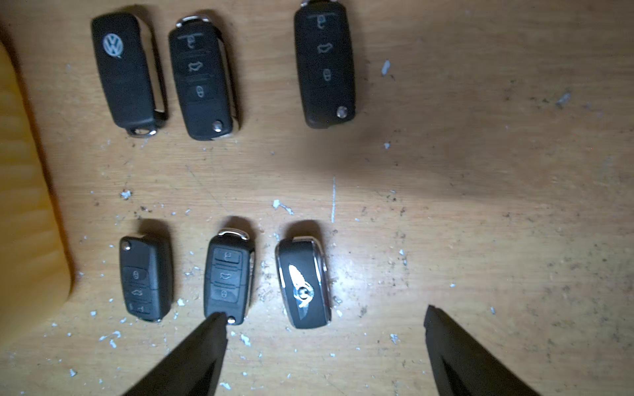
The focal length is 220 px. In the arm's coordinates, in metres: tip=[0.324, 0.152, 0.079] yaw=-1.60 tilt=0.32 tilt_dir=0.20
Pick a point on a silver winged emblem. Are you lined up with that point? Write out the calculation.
Silver winged emblem: at (304, 284)
Going straight down, the gripper lands at: (329, 253)
Gap right in the image ~ -0.017 m
Gap up in the image ~ -0.014 m
Image right, in the arm's axes = (cos(yaw), sin(yaw)) = (cos(-1.60), sin(-1.60)) = (-0.029, -1.000)
Image up, in the arm's axes = (-sin(yaw), cos(yaw)) = (1.000, -0.029)
Move = gap right * image right + gap up * image up = -0.017 * (-0.029, -1.000) + (-0.014) * (1.000, -0.029) = (-0.014, 0.017) m
Target = tip + move = (0.324, 0.152) + (-0.014, 0.017) = (0.310, 0.169) m
Distance to move = sqrt((-0.014)**2 + 0.017**2) = 0.022 m
Lined up (within 0.02 m)? 0.022 >= 0.02, so no
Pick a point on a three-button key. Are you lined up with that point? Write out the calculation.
Three-button key: at (227, 274)
Going straight down, the gripper lands at: (329, 253)
Gap right in the image ~ -0.072 m
Gap up in the image ~ -0.011 m
Image right, in the arm's axes = (cos(yaw), sin(yaw)) = (cos(-1.60), sin(-1.60)) = (-0.029, -1.000)
Image up, in the arm's axes = (-sin(yaw), cos(yaw)) = (1.000, -0.029)
Move = gap right * image right + gap up * image up = -0.072 * (-0.029, -1.000) + (-0.011) * (1.000, -0.029) = (-0.009, 0.072) m
Target = tip + move = (0.324, 0.152) + (-0.009, 0.072) = (0.315, 0.224) m
Distance to move = sqrt((-0.009)**2 + 0.072**2) = 0.073 m
Lined up (within 0.02 m)? 0.073 >= 0.02, so no
